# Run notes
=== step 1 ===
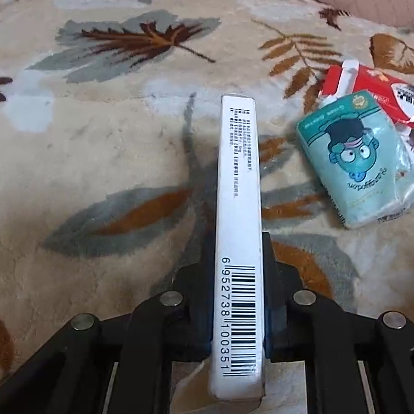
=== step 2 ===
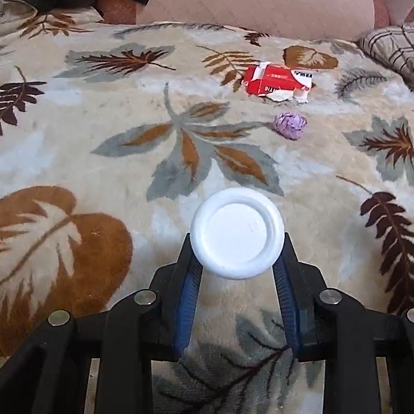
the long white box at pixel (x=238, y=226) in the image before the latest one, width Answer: 1.3 centimeters
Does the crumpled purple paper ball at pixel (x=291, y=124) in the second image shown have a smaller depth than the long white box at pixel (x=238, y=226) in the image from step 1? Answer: no
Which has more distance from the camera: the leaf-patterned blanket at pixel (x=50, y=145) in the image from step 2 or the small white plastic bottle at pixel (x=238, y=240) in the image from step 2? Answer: the leaf-patterned blanket
